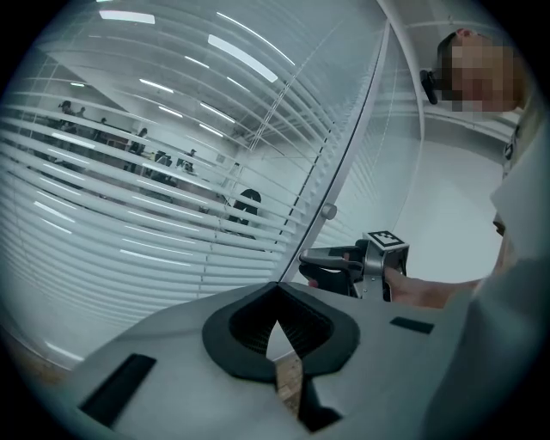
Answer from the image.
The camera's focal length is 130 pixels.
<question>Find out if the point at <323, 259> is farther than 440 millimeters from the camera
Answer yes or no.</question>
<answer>No</answer>
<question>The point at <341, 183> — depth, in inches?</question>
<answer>10.5 inches</answer>
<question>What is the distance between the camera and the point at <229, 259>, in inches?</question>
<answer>8.4 inches</answer>
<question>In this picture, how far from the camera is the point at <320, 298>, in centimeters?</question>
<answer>7.3 centimeters</answer>
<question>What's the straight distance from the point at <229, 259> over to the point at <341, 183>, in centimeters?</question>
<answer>27.9 centimeters</answer>
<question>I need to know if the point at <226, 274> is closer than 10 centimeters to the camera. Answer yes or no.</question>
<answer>No</answer>
